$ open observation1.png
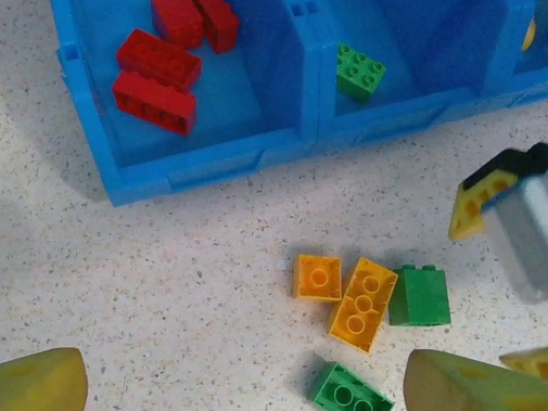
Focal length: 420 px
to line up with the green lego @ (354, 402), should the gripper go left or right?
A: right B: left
A

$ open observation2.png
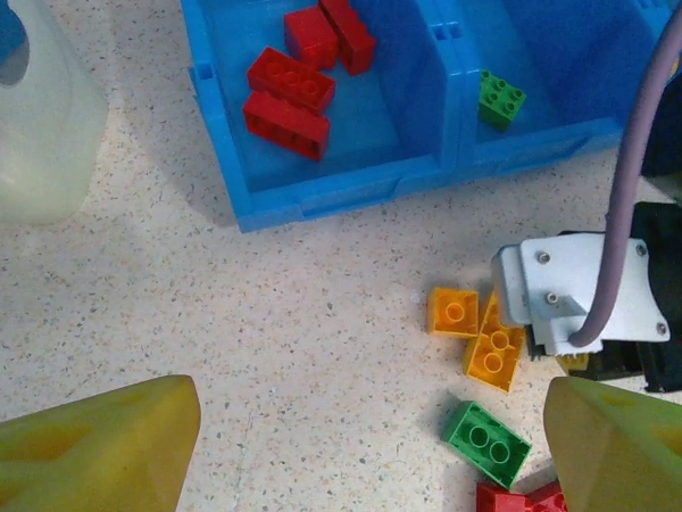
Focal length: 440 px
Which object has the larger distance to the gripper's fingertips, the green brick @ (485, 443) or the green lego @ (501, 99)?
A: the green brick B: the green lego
B

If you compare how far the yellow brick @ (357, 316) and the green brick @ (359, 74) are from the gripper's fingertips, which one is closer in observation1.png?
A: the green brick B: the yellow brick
B

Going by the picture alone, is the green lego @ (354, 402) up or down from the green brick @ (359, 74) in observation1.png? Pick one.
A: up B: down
B

